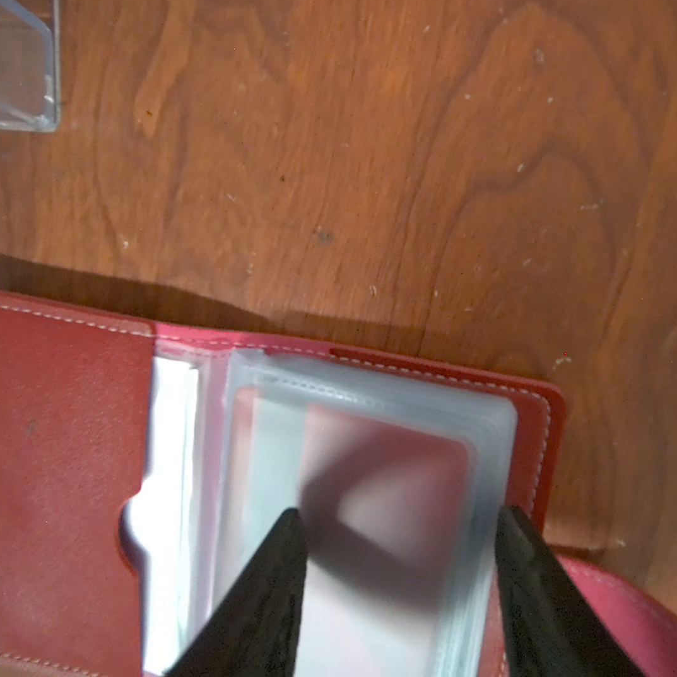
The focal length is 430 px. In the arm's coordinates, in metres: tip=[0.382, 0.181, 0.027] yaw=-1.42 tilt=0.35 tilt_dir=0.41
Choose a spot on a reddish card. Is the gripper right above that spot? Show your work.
Reddish card: at (390, 464)
Where the gripper would land: (395, 531)
Offset right in the image: about -0.001 m
Offset up in the image: about 0.015 m
Image right, in the arm's axes = (cos(yaw), sin(yaw)) = (cos(-1.42), sin(-1.42)) = (0.150, -0.989)
Image up, in the arm's axes = (-sin(yaw), cos(yaw)) = (0.989, 0.150)
Move = offset right * image right + offset up * image up = -0.001 * (0.150, -0.989) + 0.015 * (0.989, 0.150) = (0.015, 0.003) m
New position = tip + move = (0.382, 0.181) + (0.015, 0.003) = (0.397, 0.184) m
Distance to move = sqrt(0.015^2 + 0.003^2) = 0.015 m
Lined up (within 0.02 m)? 0.015 < 0.02, so yes
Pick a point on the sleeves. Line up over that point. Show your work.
Sleeves: at (371, 398)
Where the gripper would land: (395, 531)
Offset right in the image: about -0.006 m
Offset up in the image: about 0.027 m
Image right, in the arm's axes = (cos(yaw), sin(yaw)) = (cos(-1.42), sin(-1.42)) = (0.150, -0.989)
Image up, in the arm's axes = (-sin(yaw), cos(yaw)) = (0.989, 0.150)
Move = offset right * image right + offset up * image up = -0.006 * (0.150, -0.989) + 0.027 * (0.989, 0.150) = (0.026, 0.010) m
New position = tip + move = (0.382, 0.181) + (0.026, 0.010) = (0.408, 0.191) m
Distance to move = sqrt(0.026^2 + 0.010^2) = 0.028 m
Lined up before moving (within 0.02 m)? 0.028 >= 0.02, so no
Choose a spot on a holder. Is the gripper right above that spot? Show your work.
Holder: at (43, 464)
Where the gripper would land: (395, 531)
Offset right in the image: about -0.092 m
Offset up in the image: about 0.005 m
Image right, in the arm's axes = (cos(yaw), sin(yaw)) = (cos(-1.42), sin(-1.42)) = (0.150, -0.989)
Image up, in the arm's axes = (-sin(yaw), cos(yaw)) = (0.989, 0.150)
Move = offset right * image right + offset up * image up = -0.092 * (0.150, -0.989) + 0.005 * (0.989, 0.150) = (-0.009, 0.092) m
New position = tip + move = (0.382, 0.181) + (-0.009, 0.092) = (0.373, 0.273) m
Distance to move = sqrt((-0.009)^2 + 0.092^2) = 0.092 m
Lined up (within 0.02 m)? 0.092 >= 0.02, so no
